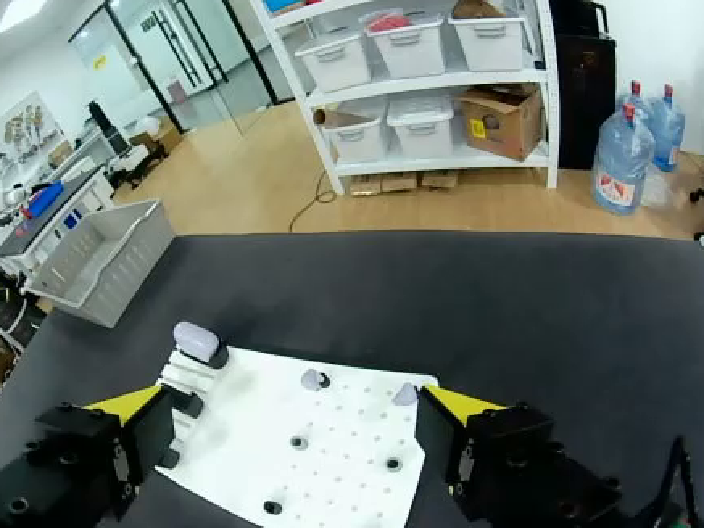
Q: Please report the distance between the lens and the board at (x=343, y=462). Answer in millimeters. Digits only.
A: 233
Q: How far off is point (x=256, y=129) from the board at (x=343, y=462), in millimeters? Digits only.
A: 3194
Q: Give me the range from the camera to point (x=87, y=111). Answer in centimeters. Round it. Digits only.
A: 319
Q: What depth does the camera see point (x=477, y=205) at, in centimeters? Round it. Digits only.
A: 150
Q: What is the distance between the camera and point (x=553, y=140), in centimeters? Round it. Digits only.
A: 128
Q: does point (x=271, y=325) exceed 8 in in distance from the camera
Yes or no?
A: yes
